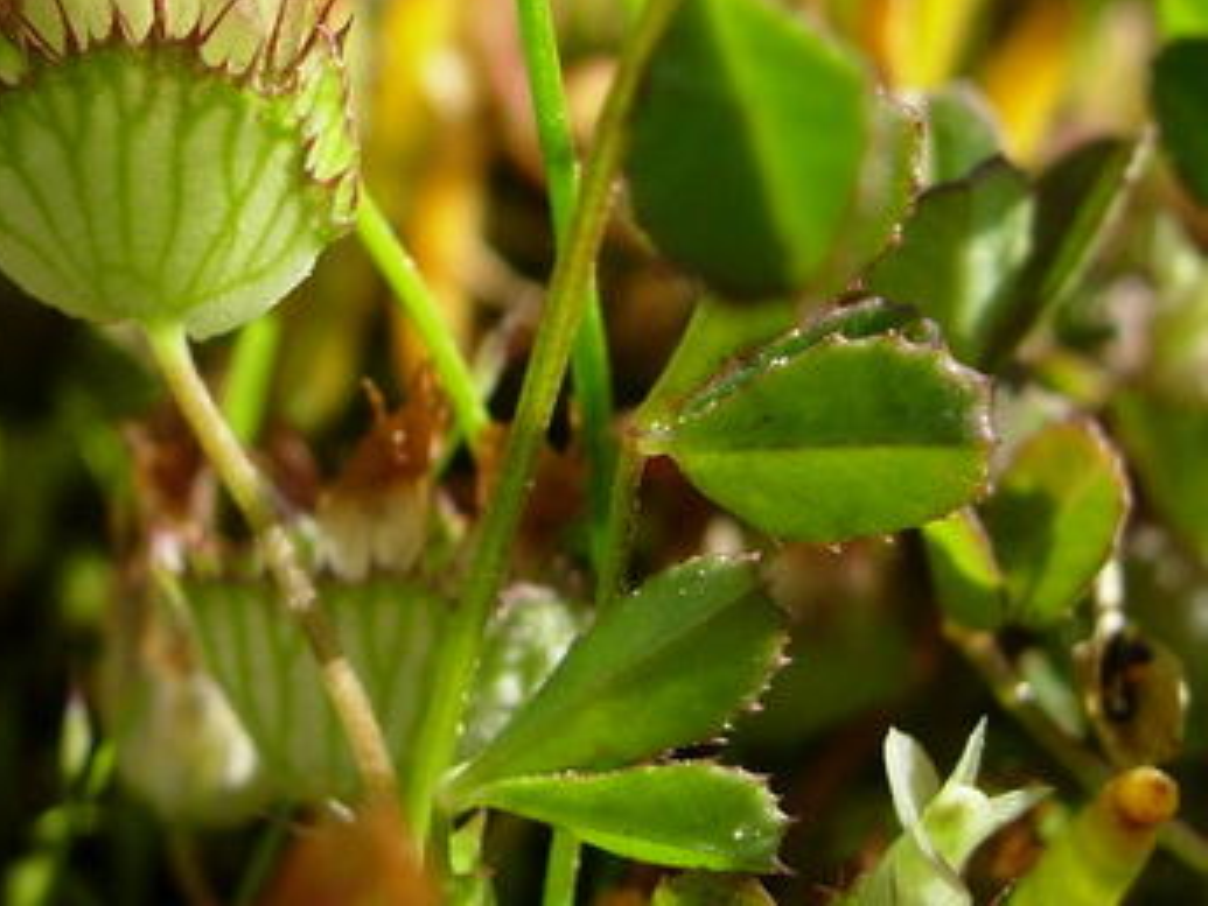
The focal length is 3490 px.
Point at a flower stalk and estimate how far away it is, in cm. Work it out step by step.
Location: (274, 554)
Opposite edges: (162, 327), (393, 792)
Size in the image = sqrt((393 - 162)**2 + (792 - 327)**2) = 519 px
Physical size ~ 1.1 cm
Depth = focal length * physical size / size in the image = 3490 * 1.1 / 519 = 7.4 cm
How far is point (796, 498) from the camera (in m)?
0.071
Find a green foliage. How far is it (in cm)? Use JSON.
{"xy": [835, 439], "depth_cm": 7.0}
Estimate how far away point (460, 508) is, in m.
0.082
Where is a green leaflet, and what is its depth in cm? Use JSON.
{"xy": [646, 676], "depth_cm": 7.1}
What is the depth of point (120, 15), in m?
0.070
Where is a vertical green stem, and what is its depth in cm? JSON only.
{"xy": [540, 393], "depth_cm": 7.1}
